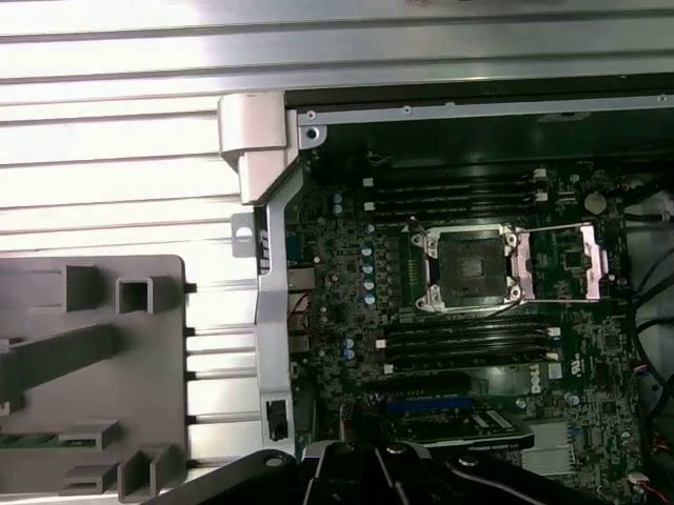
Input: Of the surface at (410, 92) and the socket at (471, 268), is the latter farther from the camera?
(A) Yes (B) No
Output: A
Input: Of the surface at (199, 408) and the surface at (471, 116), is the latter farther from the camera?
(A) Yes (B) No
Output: B
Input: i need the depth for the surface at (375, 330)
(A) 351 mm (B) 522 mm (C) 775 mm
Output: A
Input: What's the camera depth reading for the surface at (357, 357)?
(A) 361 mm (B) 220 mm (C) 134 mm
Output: A
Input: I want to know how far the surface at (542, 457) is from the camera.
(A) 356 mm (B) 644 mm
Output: A
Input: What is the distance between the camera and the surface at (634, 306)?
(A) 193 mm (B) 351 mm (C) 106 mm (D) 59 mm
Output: B
